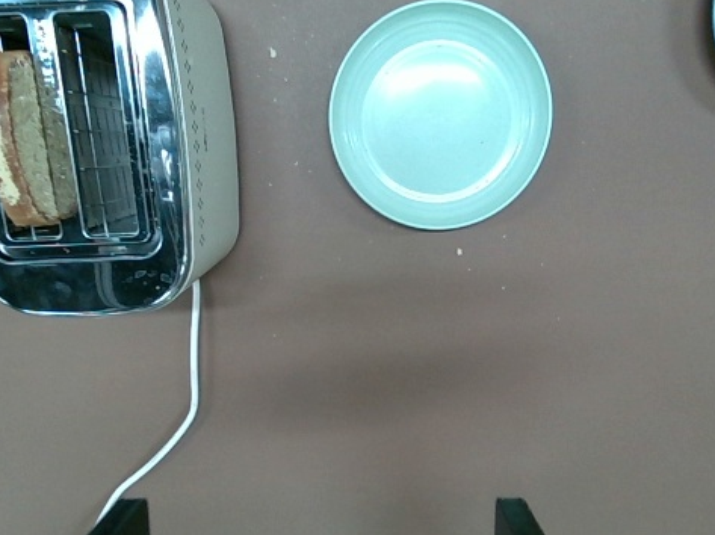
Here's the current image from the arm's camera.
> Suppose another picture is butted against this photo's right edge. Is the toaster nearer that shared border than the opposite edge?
no
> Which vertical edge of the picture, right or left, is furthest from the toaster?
right
